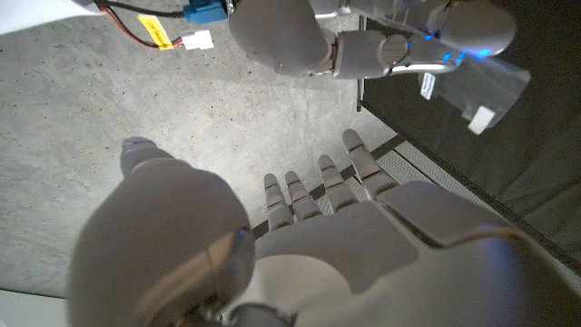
depth from camera for point column 431, row 172
In mm, please. 1358
Estimate the distance that separates point column 257, row 210 and point column 156, row 123. In mm, please. 797
How far back from the lens is point column 257, row 210, in mm? 1360
Which is further into the scene, point column 156, row 123 or point column 317, row 113? point column 317, row 113
What's the as-the-crow-flies distance from point column 420, row 47 to point column 317, row 113, in mm? 996
